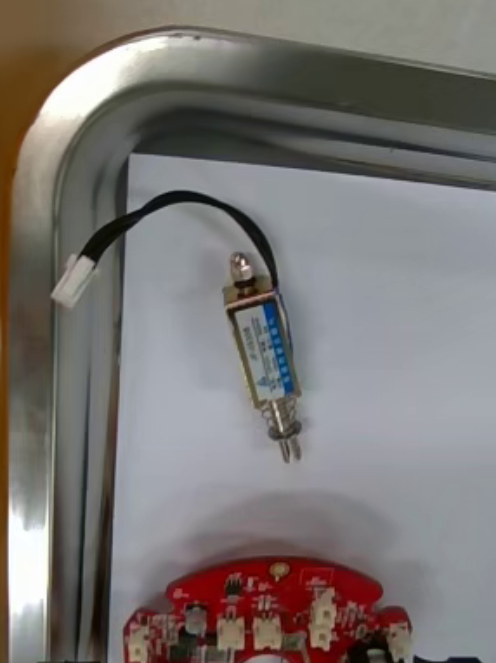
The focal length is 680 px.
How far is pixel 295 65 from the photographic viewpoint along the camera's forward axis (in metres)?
0.140

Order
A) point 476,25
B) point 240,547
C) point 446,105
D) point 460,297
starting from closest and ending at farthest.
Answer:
point 446,105, point 476,25, point 460,297, point 240,547

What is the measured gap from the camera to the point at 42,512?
6.69 inches

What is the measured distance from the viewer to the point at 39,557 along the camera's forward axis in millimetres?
175

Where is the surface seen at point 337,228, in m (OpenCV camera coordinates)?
(0.024, -0.027, 0.180)

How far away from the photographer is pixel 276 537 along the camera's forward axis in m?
0.210

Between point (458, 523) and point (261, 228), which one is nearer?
point (261, 228)

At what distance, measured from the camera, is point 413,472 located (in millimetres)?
206

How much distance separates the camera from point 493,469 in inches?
8.21

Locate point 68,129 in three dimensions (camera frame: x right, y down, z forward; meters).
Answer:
(-0.037, -0.041, 0.141)

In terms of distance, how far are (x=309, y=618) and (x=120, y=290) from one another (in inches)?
4.54

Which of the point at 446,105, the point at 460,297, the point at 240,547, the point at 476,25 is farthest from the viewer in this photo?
the point at 240,547

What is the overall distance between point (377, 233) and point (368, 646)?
0.430 feet

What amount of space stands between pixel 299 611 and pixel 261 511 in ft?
0.109

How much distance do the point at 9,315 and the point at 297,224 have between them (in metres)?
0.075

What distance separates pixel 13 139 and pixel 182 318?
0.061 metres

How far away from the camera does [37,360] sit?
0.157m

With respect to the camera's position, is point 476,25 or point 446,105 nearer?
point 446,105

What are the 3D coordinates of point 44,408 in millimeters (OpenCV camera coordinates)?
(-48, 18, 161)

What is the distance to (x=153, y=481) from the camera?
200mm

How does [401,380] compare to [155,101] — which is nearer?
[155,101]

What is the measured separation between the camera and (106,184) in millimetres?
165
